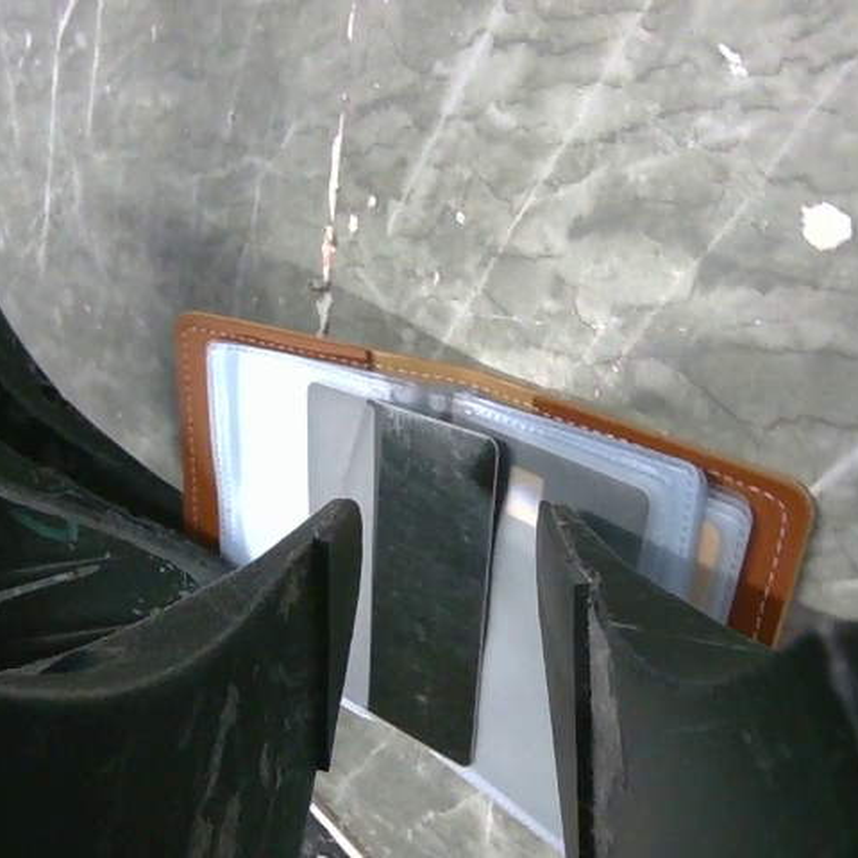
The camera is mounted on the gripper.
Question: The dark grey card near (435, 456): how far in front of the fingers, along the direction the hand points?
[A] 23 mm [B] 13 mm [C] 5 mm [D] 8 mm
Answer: [A] 23 mm

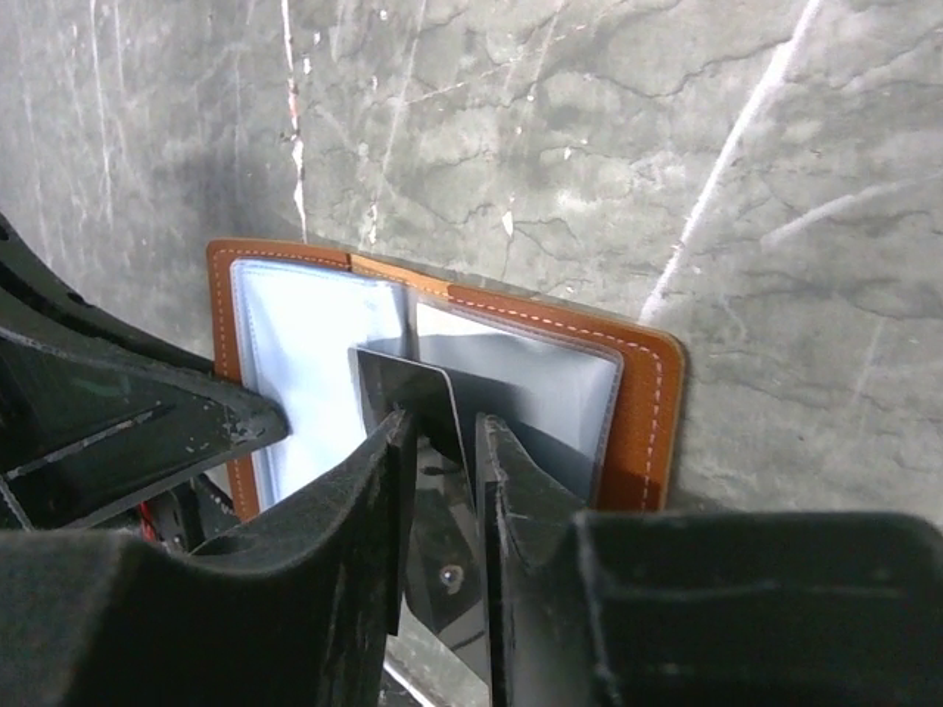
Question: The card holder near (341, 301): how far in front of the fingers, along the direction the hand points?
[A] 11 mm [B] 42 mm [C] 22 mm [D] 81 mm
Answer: [B] 42 mm

